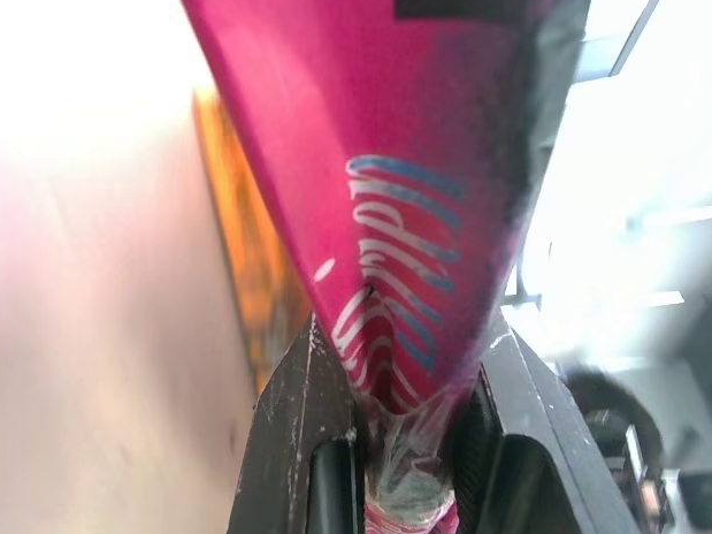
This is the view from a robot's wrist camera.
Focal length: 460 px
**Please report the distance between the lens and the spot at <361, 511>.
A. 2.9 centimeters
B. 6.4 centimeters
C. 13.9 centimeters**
B

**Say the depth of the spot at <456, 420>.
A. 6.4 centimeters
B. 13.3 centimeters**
A

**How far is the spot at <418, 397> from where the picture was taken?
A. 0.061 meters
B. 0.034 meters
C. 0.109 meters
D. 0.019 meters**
A

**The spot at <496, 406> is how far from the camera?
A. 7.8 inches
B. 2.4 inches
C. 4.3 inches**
B

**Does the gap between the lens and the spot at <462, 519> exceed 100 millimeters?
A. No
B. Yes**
A

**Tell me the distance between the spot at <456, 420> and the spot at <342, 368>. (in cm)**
1.8 centimeters

